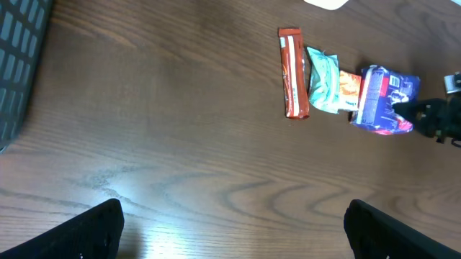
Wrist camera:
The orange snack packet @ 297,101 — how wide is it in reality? 1.6 in
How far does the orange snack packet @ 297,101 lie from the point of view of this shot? 17.6 in
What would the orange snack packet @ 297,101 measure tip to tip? 7.0 in
